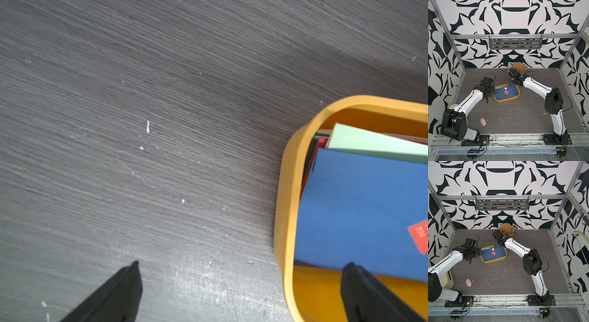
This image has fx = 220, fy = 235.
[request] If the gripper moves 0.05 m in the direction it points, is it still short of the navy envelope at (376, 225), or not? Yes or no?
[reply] yes
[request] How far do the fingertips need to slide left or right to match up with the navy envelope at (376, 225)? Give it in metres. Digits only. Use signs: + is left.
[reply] -0.105
